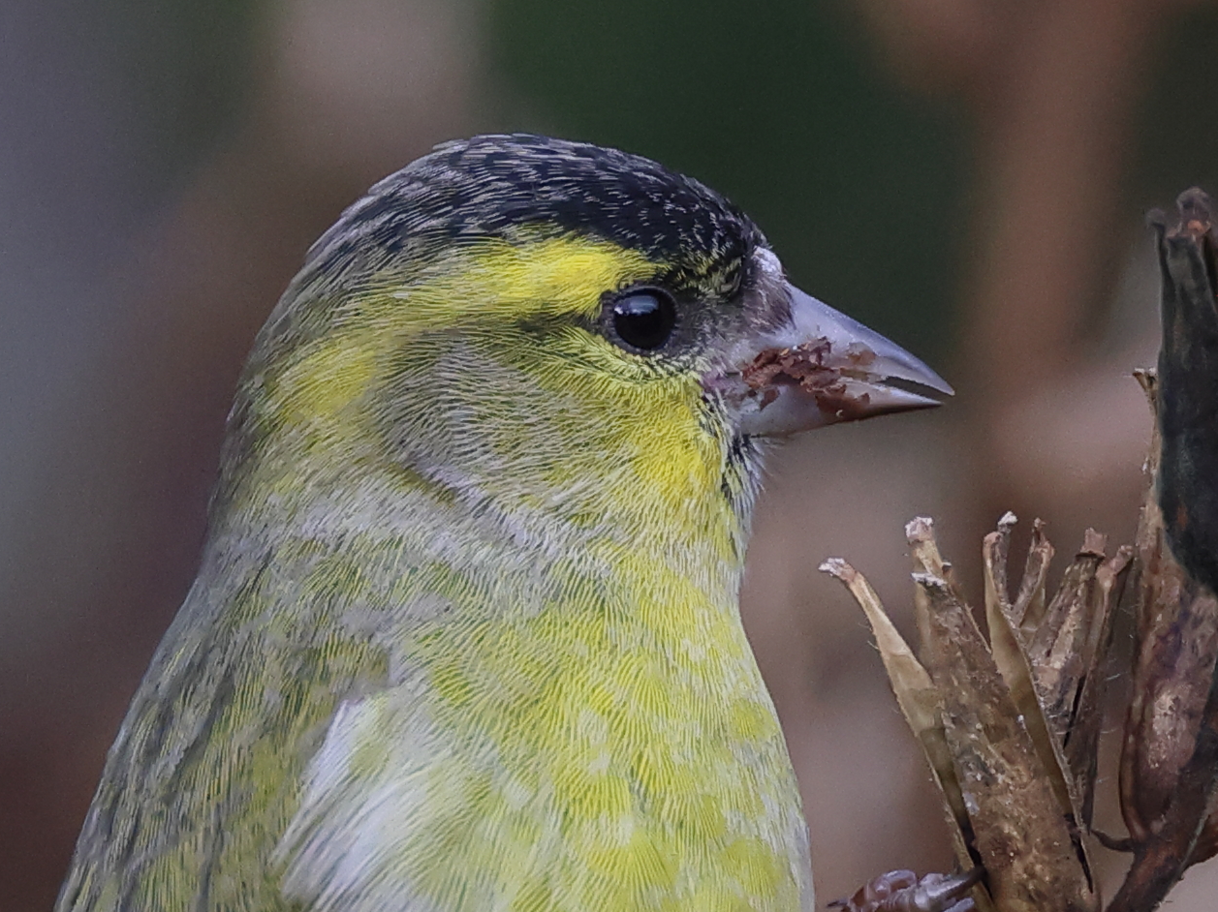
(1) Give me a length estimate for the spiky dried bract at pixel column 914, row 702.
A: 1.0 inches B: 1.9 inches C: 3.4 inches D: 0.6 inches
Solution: D
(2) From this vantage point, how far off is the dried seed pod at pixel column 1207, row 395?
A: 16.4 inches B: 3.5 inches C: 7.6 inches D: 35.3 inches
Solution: B
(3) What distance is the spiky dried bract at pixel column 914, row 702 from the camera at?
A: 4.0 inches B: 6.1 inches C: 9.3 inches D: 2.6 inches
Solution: A
